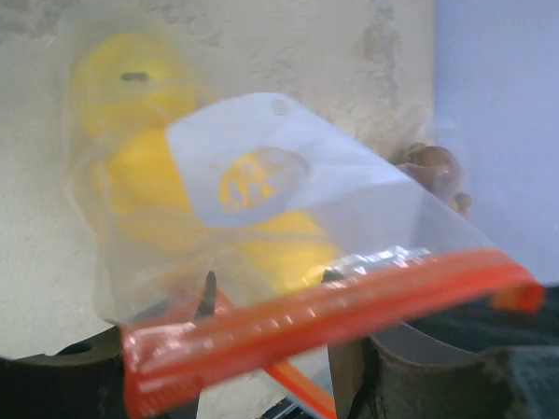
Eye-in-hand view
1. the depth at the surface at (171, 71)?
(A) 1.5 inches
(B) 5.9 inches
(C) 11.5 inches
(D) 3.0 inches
C
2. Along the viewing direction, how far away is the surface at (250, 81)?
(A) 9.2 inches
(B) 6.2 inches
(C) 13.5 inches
C
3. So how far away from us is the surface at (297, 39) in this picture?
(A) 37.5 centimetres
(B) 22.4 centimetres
A
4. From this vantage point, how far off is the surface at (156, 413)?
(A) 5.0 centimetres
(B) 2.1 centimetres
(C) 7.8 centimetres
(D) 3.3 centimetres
C
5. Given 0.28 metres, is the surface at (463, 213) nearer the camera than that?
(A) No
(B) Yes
A
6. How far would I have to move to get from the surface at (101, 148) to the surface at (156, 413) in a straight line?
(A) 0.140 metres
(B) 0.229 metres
B
